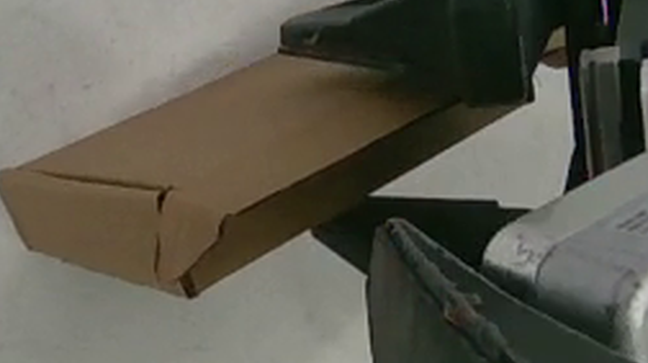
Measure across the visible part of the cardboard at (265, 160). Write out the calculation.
True size ≈ 10.6 cm
Endpoints: (50, 253), (425, 92)
Apparent size = √((425 - 50)² + (253 - 92)²) = 408 px
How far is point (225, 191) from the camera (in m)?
0.22
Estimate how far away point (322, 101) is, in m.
0.26
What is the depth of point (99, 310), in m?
0.30
